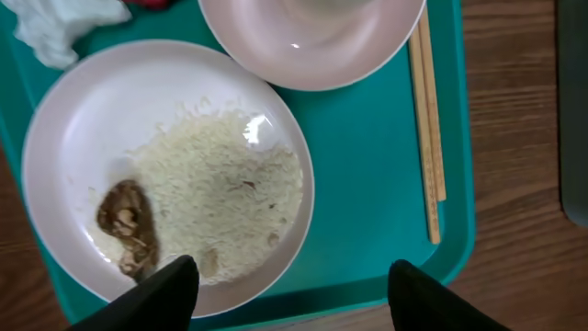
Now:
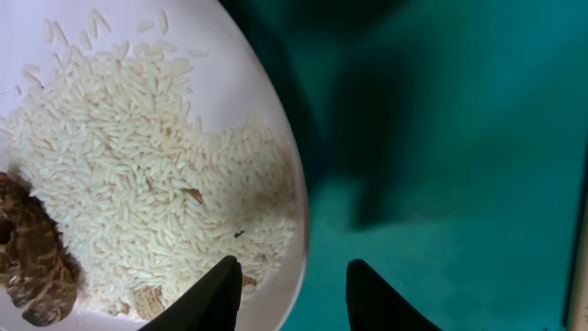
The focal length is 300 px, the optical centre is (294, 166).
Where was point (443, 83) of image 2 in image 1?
[362, 127]
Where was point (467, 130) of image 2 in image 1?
[374, 146]
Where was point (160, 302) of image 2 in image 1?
[217, 261]
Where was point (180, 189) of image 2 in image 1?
[243, 182]
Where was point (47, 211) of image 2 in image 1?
[150, 206]
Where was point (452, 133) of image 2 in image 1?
[368, 148]
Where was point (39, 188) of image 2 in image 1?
[151, 191]
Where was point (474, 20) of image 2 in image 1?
[370, 103]
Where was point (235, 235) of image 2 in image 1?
[270, 207]
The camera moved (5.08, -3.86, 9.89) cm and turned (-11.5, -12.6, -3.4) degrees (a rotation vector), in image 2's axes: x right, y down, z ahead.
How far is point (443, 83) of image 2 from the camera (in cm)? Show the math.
In image 1: (362, 127)
Lens distortion: small
Without the rotation = (362, 127) rotated by (11.5, 12.6, 3.4) degrees = (446, 64)
Disparity in y = 64 - 83 = -19 px
Pixels from centre = 64 - 166 = -102 px
Depth = (focal length · move down - pixels from centre · move ahead) / disparity = (300 · (-3.86) - (-102) · 9.89) / (-19) = (-1158 - (-1008.78)) / (-19) = -149.22 / (-19) = 7.9 cm
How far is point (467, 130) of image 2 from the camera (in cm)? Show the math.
In image 1: (374, 146)
Lens distortion: small
Without the rotation = (374, 146) rotated by (11.5, 12.6, 3.4) degrees = (458, 86)
Disparity in y = 86 - 130 = -44 px
Pixels from centre = 86 - 166 = -80 px
Depth = (focal length · move down - pixels from centre · move ahead) / disparity = (300 · (-3.86) - (-80) · 9.89) / (-44) = (-1158 - (-791.2)) / (-44) = -366.8 / (-44) = 8.3 cm
